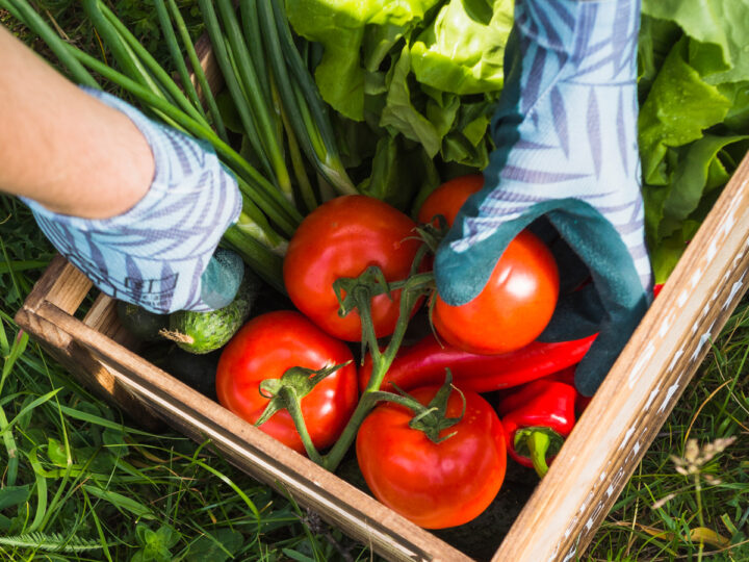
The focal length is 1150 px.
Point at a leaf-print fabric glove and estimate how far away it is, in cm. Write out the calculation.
Position in the image: (159, 228)
Opposite edges: (120, 299), (207, 145)
Apparent size = sqrt((207 - 120)^2 + (299 - 145)^2) = 177 px
True size ≈ 8.0 cm
Distance = focal length * true size / apparent size = 1150 * 8.0 / 177 = 52.0 cm
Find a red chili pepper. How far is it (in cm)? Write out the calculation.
Position in the image: (475, 365)
Opposite edges: (359, 374), (584, 355)
Apparent size = sqrt((584 - 359)^2 + (374 - 355)^2) = 226 px
True size ≈ 12.0 cm
Distance = focal length * true size / apparent size = 1150 * 12.0 / 226 = 61.1 cm
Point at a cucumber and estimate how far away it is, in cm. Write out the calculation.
Position in the image: (213, 321)
Opposite edges: (177, 343), (259, 288)
Apparent size = sqrt((259 - 177)^2 + (343 - 288)^2) = 99 px
True size ≈ 5.2 cm
Distance = focal length * true size / apparent size = 1150 * 5.2 / 99 = 60.4 cm
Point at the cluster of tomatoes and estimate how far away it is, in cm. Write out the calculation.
Position in the image: (329, 335)
Opposite edges: (329, 201), (460, 522)
Apparent size = sqrt((460 - 329)^2 + (522 - 201)^2) = 347 px
True size ≈ 17.5 cm
Distance = focal length * true size / apparent size = 1150 * 17.5 / 347 = 58.0 cm
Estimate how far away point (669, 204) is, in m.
0.568
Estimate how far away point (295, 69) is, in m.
0.610
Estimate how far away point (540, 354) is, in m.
0.603
